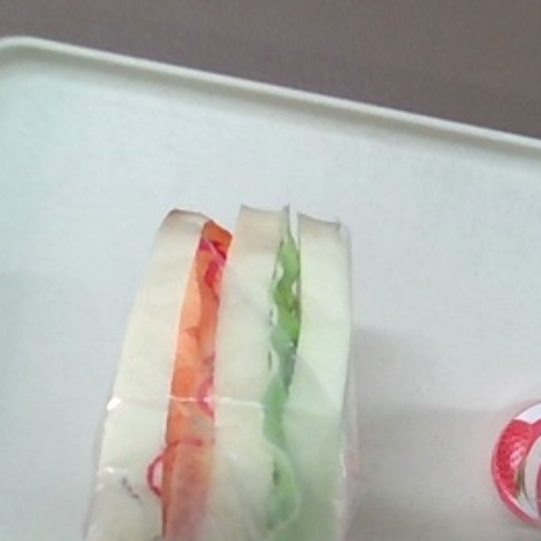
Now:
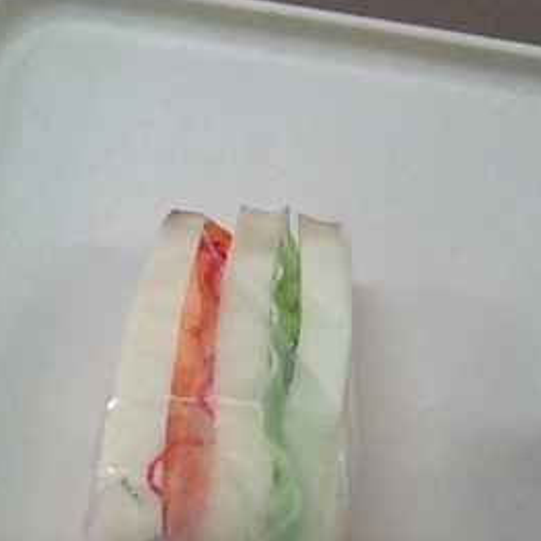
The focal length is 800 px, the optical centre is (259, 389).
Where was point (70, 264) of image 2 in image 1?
[32, 272]
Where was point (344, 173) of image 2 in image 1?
[249, 205]
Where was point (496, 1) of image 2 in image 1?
[374, 67]
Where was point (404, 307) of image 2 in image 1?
hidden
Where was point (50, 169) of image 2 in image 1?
[16, 196]
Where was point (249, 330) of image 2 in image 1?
moved
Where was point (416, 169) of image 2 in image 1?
[305, 203]
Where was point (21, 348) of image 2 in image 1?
out of view
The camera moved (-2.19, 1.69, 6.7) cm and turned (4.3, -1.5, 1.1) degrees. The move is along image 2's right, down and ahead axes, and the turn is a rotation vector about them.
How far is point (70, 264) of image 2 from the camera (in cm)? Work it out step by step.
In image 1: (32, 272)
Lens distortion: small
With the camera's turn undone = (32, 272) rotated by (-4.3, 1.5, -1.1) degrees = (55, 337)
Parallax in y = 337 - 264 = 73 px
Pixels from centre = 337 - 389 = -52 px
Depth = (focal length × move down - pixels from centre × move ahead) / parallax = (800 × 1.69 - (-52) × 6.7) / 73 = (1352 - (-348.4)) / 73 = 1700.4 / 73 = 23.3 cm
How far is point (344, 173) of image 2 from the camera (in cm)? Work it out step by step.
In image 1: (249, 205)
Lens distortion: small
With the camera's turn undone = (249, 205) rotated by (-4.3, 1.5, -1.1) degrees = (267, 267)
Parallax in y = 267 - 173 = 94 px
Pixels from centre = 267 - 389 = -122 px
Depth = (focal length × move down - pixels from centre × move ahead) / parallax = (800 × 1.69 - (-122) × 6.7) / 94 = (1352 - (-817.4)) / 94 = 2169.4 / 94 = 23.1 cm
